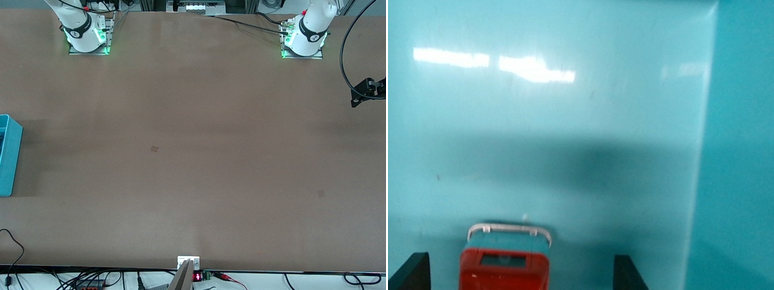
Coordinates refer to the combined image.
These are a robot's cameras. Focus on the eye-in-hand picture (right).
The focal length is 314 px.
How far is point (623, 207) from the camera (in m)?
0.20
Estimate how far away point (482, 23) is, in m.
0.18
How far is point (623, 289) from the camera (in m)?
0.13
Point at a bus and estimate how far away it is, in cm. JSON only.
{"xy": [503, 287], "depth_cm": 15.2}
